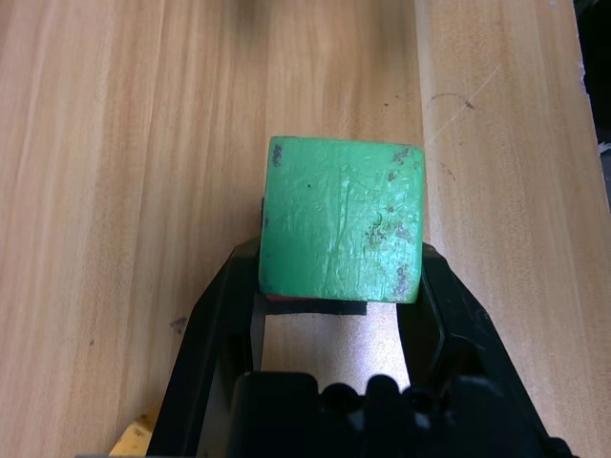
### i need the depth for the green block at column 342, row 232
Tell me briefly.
The distance between the lens and the green block at column 342, row 232 is 9.0cm.

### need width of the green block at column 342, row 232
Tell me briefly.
The true width of the green block at column 342, row 232 is 3.9cm.

